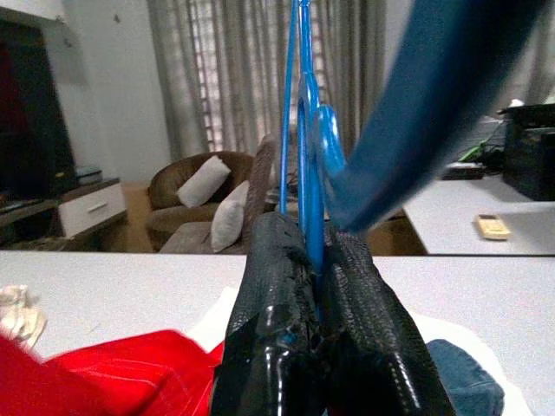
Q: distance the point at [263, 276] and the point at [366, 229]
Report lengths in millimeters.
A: My estimate is 20 mm.
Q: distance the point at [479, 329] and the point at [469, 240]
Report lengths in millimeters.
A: My estimate is 306 mm.
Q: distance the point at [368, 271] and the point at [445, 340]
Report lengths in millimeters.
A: My estimate is 354 mm.
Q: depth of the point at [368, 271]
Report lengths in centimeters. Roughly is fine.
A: Maybe 7 cm.
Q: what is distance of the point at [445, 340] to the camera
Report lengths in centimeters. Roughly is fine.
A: Approximately 36 cm.
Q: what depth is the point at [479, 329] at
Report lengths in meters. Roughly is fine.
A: About 0.44 m.
